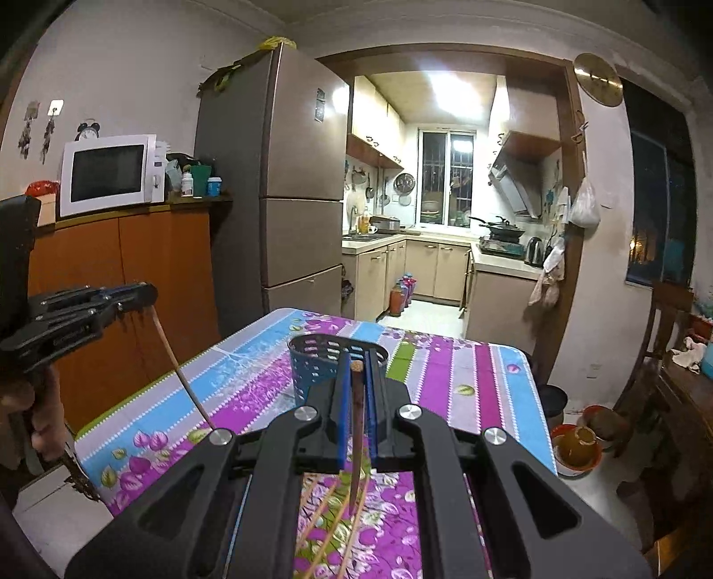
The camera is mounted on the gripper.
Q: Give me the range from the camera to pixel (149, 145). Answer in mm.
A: 590 mm
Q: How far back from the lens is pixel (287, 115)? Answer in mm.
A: 889 mm
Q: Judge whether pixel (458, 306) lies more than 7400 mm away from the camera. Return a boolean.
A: false
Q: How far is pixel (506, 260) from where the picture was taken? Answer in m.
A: 1.800 m
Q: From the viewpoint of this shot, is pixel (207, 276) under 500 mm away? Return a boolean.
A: false
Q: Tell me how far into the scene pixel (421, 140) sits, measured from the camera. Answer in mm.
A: 3238 mm
